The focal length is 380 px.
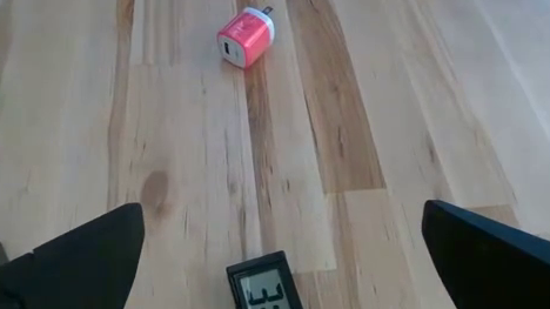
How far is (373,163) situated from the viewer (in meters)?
0.270

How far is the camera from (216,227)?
0.781ft

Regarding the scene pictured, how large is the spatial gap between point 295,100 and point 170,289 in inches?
6.20

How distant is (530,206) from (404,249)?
9.7cm

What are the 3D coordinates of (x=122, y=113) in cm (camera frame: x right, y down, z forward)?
(-11.0, -3.0, 27.0)

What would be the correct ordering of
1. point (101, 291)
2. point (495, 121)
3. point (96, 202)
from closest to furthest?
point (101, 291) → point (96, 202) → point (495, 121)

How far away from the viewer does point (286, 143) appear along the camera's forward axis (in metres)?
0.271

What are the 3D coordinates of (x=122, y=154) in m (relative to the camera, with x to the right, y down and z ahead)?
(-0.104, 0.000, 0.255)

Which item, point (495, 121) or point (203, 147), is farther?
point (495, 121)

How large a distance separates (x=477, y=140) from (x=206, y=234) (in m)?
0.207

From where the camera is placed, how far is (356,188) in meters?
0.260

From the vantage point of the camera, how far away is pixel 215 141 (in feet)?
0.874

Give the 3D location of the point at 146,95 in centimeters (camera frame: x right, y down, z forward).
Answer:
(-9.6, -4.4, 27.9)

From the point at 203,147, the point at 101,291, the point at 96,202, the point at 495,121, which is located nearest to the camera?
the point at 101,291

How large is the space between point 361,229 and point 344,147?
0.196 ft

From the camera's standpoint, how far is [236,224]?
24.0cm

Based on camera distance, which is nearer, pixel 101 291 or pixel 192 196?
pixel 101 291

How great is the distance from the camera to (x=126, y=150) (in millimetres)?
256

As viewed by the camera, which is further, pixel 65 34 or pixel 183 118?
pixel 65 34

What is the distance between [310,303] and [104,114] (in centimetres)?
18.9

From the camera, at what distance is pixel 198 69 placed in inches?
11.60

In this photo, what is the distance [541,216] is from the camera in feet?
0.862

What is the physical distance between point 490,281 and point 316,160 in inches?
7.29
